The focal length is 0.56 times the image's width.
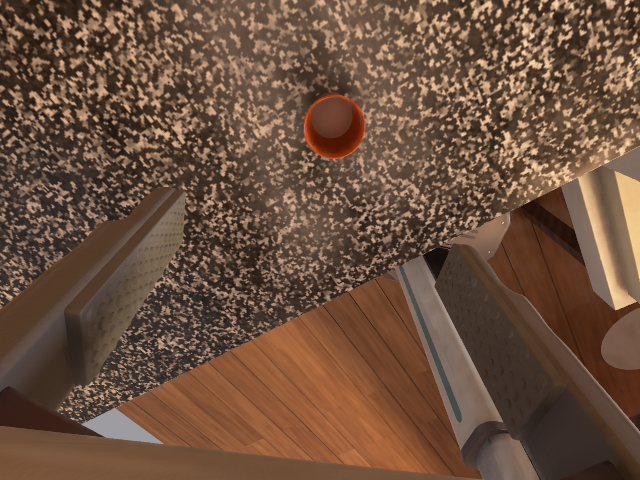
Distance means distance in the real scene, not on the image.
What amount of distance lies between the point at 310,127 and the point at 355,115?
1.78 inches

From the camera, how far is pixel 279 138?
1.286 ft

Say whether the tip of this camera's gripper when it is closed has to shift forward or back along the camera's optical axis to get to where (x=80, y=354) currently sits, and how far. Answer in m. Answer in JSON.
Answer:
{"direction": "back", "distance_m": 0.068}

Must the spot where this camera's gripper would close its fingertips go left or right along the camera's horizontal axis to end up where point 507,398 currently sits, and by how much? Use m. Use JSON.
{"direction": "right", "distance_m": 0.052}

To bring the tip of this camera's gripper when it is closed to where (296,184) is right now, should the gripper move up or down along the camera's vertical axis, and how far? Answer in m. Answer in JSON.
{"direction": "up", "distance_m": 0.064}

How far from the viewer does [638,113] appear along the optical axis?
38.6 centimetres

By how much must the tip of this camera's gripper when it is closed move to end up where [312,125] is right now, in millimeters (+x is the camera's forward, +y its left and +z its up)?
(230, 7, 118)

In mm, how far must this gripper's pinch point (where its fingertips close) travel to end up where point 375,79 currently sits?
278

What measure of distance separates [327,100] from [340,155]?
6.6 centimetres

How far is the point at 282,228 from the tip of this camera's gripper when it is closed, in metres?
0.301

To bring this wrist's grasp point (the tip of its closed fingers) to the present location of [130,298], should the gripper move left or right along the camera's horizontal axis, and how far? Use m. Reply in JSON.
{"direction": "left", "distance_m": 0.051}

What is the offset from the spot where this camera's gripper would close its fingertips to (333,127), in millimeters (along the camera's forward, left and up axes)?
(233, -14, 117)

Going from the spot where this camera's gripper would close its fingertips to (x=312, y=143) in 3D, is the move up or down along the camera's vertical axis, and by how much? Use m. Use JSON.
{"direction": "up", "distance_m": 0.091}

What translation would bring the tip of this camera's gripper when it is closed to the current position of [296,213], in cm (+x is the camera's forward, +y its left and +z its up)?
(28.8, 2.7, 3.2)

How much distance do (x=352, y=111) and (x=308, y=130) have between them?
53mm

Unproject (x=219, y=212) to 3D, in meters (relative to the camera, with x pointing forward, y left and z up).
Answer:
(0.432, 0.118, 0.032)

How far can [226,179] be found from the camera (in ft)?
1.354

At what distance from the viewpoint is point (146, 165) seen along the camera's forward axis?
0.403 meters

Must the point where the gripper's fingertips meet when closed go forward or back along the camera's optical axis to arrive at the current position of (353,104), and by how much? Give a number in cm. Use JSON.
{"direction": "forward", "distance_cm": 17.4}

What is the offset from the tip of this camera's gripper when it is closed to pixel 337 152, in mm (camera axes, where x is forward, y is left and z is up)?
(203, -17, 84)
